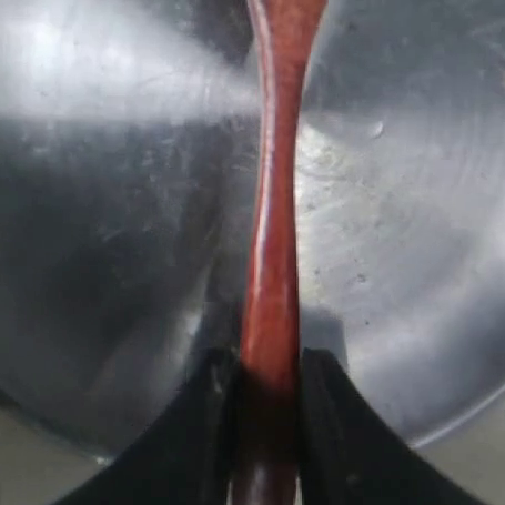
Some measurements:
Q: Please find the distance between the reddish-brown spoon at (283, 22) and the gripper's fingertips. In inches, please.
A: I estimate 3.0 inches.
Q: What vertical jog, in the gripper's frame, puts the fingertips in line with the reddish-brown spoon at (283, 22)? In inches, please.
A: It's 2.9 inches up.
